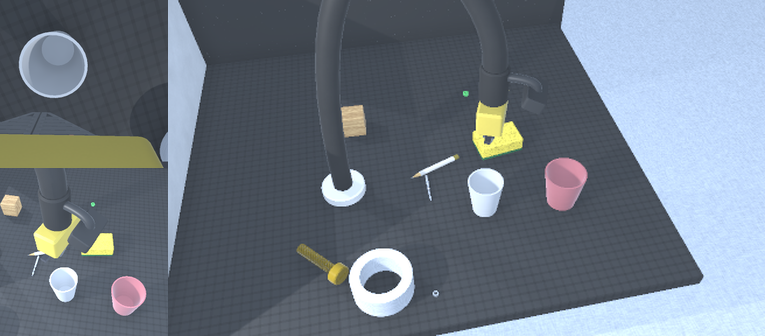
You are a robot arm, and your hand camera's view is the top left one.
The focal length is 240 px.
How much distance separates the camera from pixel <27, 36>, in mm? No need to be exact. 310 millimeters
Using depth, how far is the cup seen at <53, 64> from pixel <0, 102>, in mm? No need to be exact. 99 millimeters
What's the spatial distance between pixel <95, 88> and pixel <27, 36>, in mm? No need to be exact. 120 millimeters
Tell me how far into the scene the cup seen at <53, 64> sits, measured from the camera. Give it in mm. No need to be exact. 321 millimeters
I'd like the distance from the camera to pixel <130, 28>. Give it in mm. No need to be exact. 313 millimeters
